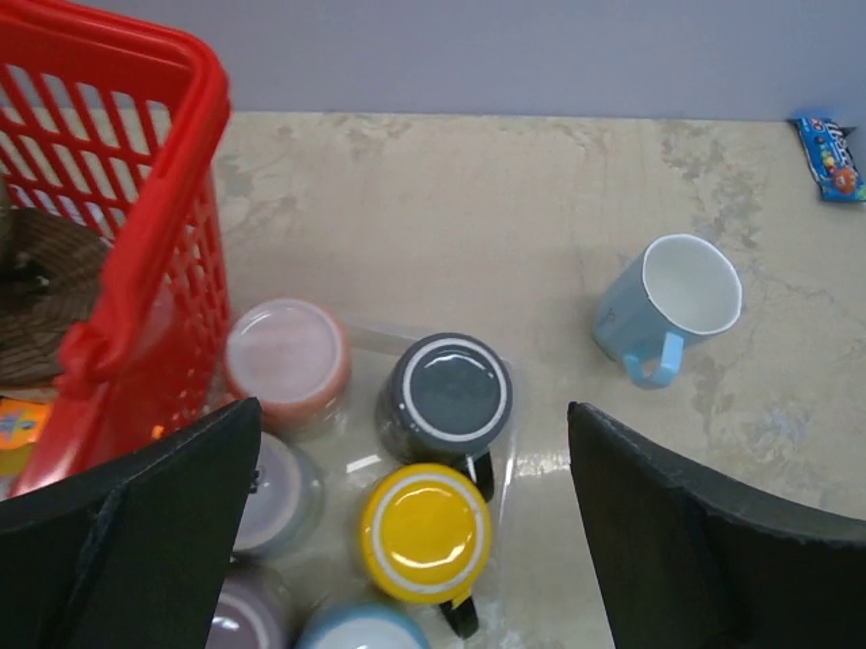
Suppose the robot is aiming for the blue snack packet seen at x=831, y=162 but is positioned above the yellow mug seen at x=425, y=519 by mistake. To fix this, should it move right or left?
right
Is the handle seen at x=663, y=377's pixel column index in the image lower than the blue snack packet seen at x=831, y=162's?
yes
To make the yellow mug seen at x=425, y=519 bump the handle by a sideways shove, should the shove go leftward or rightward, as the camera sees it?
rightward
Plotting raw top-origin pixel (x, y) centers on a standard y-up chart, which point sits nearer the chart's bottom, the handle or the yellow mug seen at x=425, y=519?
the handle
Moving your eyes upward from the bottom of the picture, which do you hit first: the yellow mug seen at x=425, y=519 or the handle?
the yellow mug
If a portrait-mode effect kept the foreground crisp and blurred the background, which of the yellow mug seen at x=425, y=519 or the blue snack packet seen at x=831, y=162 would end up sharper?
the yellow mug
